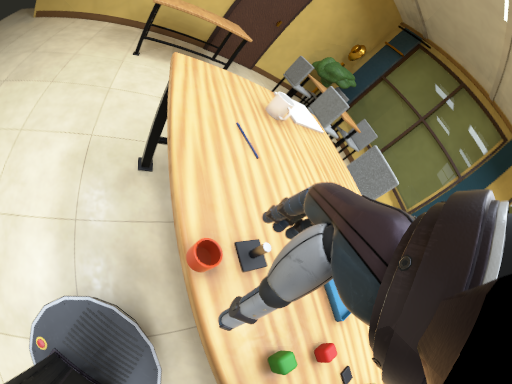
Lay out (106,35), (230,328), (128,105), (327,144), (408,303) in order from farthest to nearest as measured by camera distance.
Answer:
(106,35), (128,105), (327,144), (230,328), (408,303)

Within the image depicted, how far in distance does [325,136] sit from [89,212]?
55.99 inches

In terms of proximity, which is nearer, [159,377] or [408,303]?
[408,303]

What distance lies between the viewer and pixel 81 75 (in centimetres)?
104.2

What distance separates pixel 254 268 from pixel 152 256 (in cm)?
77.9

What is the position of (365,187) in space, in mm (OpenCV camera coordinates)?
(1070, -44, 1726)

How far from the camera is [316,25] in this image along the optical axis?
2.770 metres

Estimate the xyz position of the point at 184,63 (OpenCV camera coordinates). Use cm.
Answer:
(-27.9, -50.2, 62.3)

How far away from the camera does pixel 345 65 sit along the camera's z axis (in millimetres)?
3798

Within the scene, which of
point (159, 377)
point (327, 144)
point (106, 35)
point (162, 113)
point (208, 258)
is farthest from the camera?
point (106, 35)

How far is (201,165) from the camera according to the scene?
1.379 ft

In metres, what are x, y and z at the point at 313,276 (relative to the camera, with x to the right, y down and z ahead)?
(0.023, 0.033, 0.071)

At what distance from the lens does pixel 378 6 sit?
2.273 m

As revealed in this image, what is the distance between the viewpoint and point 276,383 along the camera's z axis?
0.791ft

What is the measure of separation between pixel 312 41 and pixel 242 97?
3.806 meters

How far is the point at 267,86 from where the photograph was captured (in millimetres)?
3404

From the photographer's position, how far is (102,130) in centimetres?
101.7

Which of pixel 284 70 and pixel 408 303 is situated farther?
pixel 284 70

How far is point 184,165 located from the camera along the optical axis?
1.284 ft

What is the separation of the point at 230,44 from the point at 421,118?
3.825 meters

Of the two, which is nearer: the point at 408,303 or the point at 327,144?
the point at 408,303

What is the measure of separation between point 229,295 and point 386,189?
178.5 cm

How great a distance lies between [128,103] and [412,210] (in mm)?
4370
